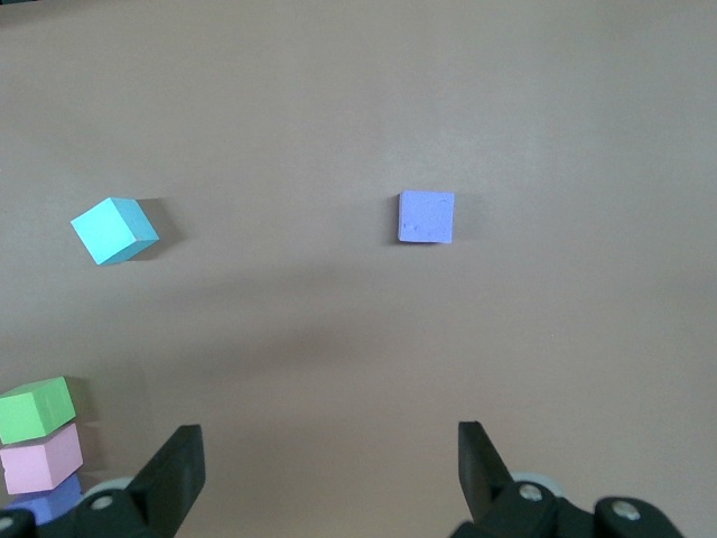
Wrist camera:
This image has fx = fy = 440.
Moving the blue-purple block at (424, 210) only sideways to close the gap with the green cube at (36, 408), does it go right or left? left
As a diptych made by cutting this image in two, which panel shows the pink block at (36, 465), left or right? left
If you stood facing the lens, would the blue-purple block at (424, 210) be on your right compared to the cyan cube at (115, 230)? no
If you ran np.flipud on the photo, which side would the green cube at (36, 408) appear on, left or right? left
